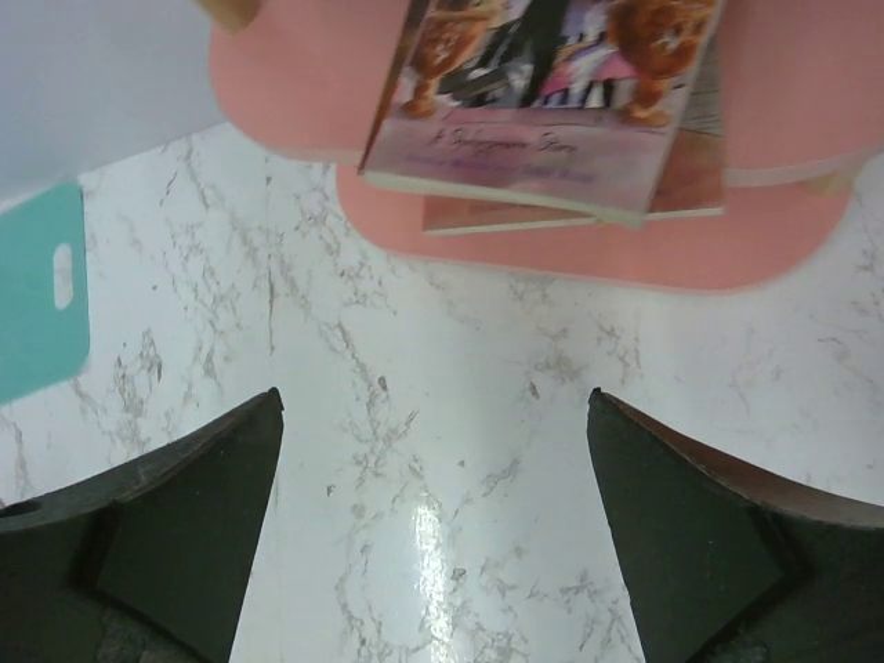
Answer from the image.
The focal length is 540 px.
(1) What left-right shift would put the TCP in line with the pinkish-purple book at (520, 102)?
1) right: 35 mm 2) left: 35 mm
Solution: 1
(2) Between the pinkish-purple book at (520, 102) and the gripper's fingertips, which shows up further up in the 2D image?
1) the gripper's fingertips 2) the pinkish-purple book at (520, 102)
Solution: 2
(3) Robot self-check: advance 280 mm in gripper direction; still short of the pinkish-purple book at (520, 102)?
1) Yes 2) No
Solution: 2
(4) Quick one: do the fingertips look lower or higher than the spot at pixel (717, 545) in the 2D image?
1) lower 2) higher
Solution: 2
